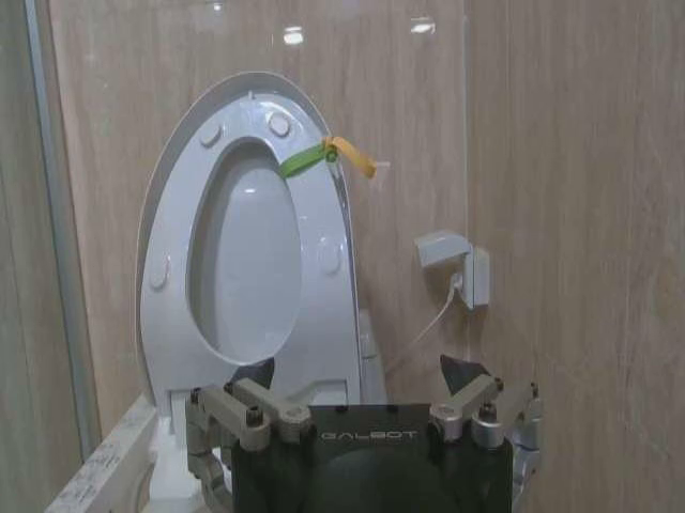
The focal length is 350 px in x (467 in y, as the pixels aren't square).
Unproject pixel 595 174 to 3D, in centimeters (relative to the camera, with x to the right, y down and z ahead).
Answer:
(31.4, -7.9, 42.3)

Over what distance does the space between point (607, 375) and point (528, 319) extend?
0.195m

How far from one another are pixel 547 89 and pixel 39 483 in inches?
51.84

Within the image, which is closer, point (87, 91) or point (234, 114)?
point (234, 114)

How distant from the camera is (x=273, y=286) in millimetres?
646

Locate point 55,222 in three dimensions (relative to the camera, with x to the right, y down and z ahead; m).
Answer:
(-0.771, -0.074, 0.914)

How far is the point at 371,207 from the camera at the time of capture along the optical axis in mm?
922

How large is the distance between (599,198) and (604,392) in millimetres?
182

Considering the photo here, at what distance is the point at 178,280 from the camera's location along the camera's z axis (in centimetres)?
58.5

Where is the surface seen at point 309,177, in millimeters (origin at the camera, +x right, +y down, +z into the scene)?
(-58, -107, 599)

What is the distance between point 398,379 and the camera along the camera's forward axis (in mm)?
941

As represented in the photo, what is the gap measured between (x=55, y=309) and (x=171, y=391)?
560mm

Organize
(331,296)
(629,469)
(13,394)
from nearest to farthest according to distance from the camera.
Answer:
(629,469) < (331,296) < (13,394)

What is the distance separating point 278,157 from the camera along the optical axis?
61.0 centimetres

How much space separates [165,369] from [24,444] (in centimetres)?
57.0

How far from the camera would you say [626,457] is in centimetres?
38.8

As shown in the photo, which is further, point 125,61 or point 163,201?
point 125,61

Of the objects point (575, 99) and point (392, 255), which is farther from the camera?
point (392, 255)

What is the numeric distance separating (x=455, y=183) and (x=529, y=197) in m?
0.326

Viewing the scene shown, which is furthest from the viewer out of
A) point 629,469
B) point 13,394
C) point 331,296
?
point 13,394

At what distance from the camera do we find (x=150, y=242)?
0.602 metres

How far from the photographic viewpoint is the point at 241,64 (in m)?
0.888

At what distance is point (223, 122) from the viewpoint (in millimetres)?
633
